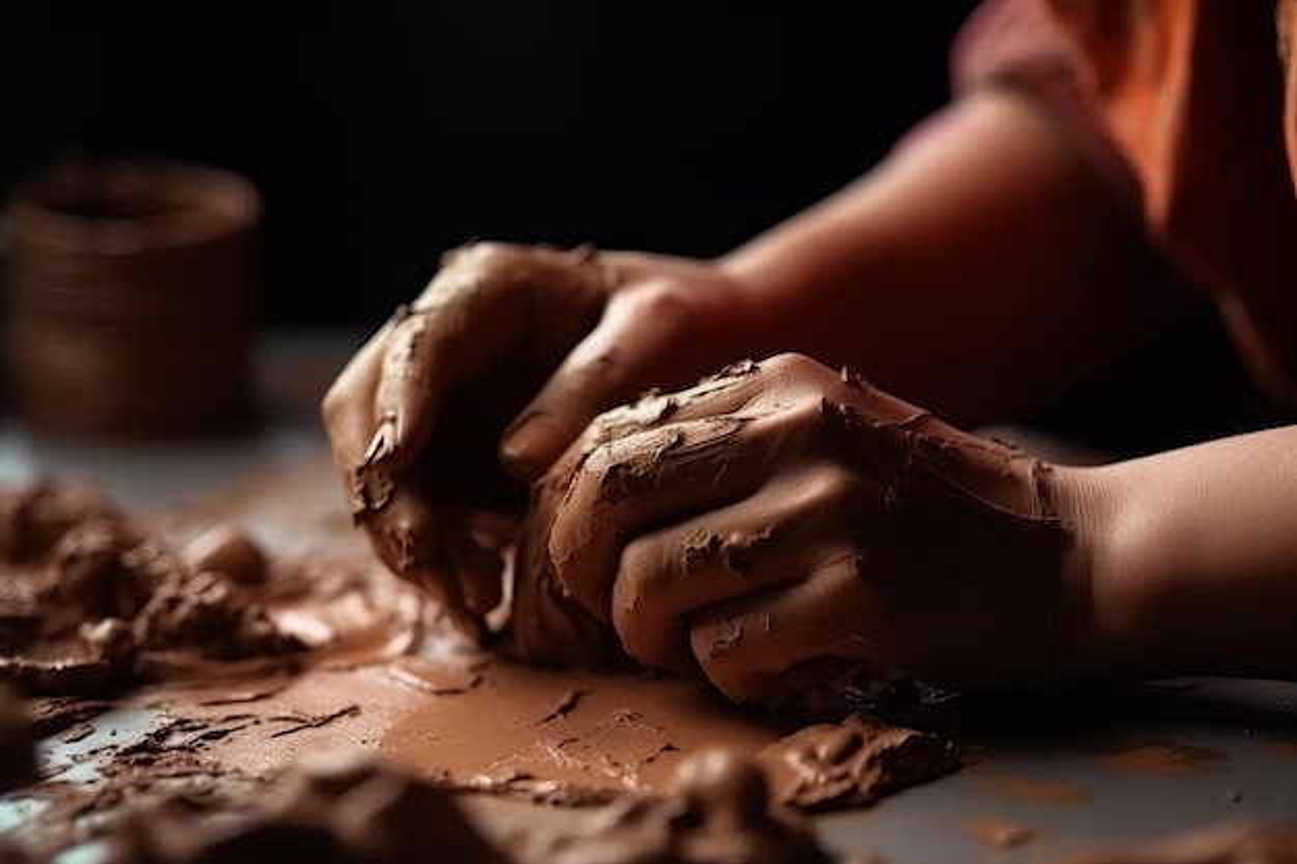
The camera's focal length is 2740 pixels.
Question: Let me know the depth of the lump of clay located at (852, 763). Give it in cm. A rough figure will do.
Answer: 58 centimetres

